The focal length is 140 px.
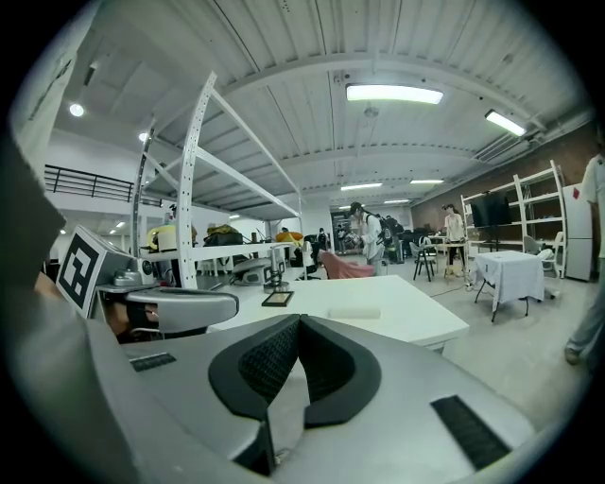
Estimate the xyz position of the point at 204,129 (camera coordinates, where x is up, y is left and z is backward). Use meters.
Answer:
(0.763, 0.672, -0.709)

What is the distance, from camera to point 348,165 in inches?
127.97

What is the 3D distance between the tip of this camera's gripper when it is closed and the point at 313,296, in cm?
54.9

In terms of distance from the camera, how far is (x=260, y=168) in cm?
137.5

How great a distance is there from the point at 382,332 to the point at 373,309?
5.20 inches

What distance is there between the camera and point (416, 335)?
25.0cm

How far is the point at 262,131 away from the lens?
6.328ft

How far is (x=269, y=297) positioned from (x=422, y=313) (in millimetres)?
584

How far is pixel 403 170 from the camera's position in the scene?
336.7 centimetres

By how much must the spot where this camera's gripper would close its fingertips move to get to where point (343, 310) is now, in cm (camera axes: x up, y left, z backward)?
(-18.5, -14.6, -34.7)

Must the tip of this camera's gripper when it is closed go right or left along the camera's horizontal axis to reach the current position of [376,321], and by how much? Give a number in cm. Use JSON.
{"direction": "right", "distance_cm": 21.9}

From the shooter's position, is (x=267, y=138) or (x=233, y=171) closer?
(x=233, y=171)

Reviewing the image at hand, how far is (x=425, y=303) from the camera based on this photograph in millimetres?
375

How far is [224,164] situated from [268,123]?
71.69 inches

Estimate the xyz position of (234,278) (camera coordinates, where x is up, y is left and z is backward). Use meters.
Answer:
(-0.364, 0.671, -1.304)

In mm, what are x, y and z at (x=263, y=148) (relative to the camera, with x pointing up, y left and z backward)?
(786, 337, -1062)

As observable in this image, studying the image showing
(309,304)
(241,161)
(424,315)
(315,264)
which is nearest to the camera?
(424,315)

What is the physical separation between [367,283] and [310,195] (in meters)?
4.332

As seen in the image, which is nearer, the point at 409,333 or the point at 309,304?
the point at 409,333

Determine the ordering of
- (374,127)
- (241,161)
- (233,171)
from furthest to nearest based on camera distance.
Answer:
(374,127) > (241,161) > (233,171)

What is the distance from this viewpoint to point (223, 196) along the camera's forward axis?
99.3 centimetres

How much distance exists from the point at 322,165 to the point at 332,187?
50.43 inches

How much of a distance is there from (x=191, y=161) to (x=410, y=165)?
15.109 ft

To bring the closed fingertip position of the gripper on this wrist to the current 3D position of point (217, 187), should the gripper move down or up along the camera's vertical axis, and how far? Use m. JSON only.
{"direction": "up", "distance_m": 0.409}

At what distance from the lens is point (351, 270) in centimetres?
176.1

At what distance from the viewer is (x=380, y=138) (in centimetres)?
217.1
